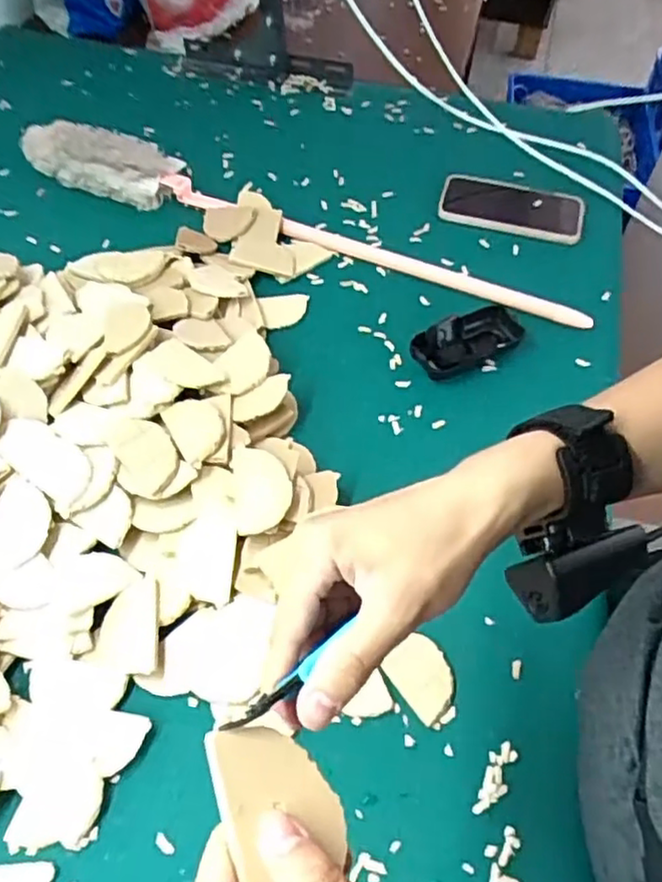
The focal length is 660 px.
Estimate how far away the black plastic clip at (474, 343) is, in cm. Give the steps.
Edge pixels: (414, 360), (519, 324)
Real span ≈ 10.9 cm
Span in pixels = √((519 - 414)² + (360 - 324)²) = 111 px
Distance = focal length × real span / span in pixels = 660 × 10.9 / 111 = 64.8 cm
